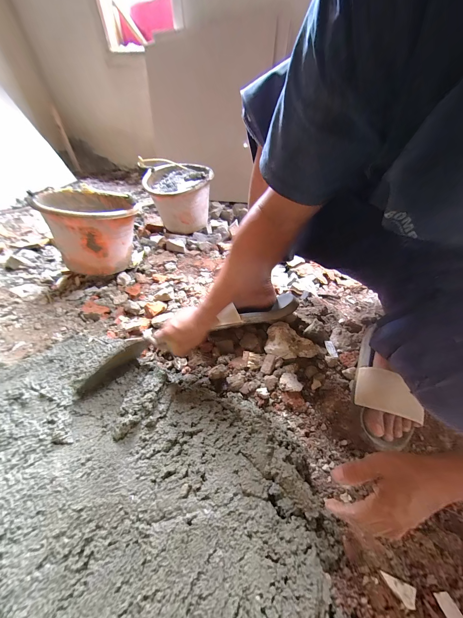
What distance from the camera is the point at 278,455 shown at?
0.35 meters

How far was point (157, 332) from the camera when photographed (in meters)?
0.56

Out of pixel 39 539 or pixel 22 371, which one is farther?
pixel 22 371

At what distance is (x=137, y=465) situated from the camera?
1.165 ft

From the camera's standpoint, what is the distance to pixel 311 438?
1.324 ft

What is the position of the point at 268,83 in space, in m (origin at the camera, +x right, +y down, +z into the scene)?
(0.054, -0.330, 0.326)

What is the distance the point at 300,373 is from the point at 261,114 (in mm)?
471

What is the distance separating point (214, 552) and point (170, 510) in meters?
0.08

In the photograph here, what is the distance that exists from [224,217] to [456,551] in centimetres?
111.4

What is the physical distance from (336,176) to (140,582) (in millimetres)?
519

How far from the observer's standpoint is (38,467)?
1.154 feet

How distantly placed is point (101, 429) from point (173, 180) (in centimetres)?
85.1

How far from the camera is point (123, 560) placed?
28.5 centimetres

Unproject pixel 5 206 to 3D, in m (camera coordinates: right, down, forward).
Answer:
(-1.664, -0.755, 1.633)

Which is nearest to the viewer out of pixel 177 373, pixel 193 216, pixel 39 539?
pixel 39 539

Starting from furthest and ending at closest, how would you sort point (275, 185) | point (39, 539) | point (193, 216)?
point (193, 216), point (39, 539), point (275, 185)

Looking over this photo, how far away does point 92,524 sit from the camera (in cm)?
30.7

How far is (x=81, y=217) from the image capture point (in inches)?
21.48

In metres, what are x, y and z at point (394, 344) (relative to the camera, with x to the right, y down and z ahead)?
(0.215, 0.047, 0.294)

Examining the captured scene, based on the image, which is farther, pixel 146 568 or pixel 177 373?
pixel 177 373

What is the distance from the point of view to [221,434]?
0.39 meters

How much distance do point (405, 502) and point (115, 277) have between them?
2.682ft

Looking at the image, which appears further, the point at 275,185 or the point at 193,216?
the point at 193,216
